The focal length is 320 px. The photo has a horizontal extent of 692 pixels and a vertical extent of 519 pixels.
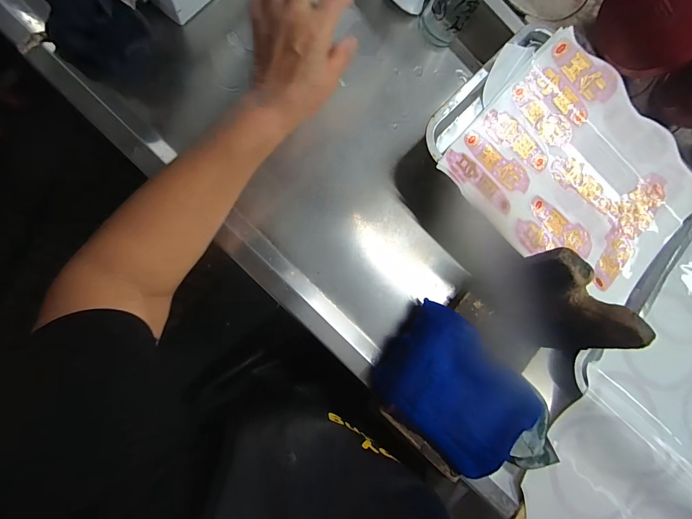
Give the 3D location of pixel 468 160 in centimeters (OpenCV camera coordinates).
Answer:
(14.1, -11.3, 37.3)

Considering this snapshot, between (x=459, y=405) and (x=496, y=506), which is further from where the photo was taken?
(x=496, y=506)

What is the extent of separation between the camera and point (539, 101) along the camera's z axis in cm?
41.1

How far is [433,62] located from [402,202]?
0.219 metres

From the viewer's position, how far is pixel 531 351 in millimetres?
402

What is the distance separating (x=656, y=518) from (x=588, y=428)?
6.18 inches

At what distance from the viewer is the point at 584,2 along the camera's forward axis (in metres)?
0.484

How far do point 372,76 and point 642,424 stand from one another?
58.3cm

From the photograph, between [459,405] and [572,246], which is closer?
[459,405]

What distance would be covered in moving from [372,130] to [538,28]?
234 mm

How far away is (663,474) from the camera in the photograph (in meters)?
0.429

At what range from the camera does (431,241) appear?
421 mm

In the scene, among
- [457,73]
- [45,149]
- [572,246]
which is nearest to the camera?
[572,246]

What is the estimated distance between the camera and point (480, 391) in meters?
0.362

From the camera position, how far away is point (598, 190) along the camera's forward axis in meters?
0.414

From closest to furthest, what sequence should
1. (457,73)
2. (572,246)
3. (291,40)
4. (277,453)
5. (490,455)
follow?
(277,453), (291,40), (490,455), (572,246), (457,73)

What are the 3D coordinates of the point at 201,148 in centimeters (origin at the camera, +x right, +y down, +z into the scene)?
(-12.8, -9.8, 28.3)

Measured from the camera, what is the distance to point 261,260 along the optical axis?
37.3 cm

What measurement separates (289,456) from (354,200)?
291 millimetres

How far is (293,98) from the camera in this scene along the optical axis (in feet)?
0.977

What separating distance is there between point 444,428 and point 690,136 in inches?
22.87

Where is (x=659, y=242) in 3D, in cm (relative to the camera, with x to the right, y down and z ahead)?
(40.8, -2.2, 42.3)
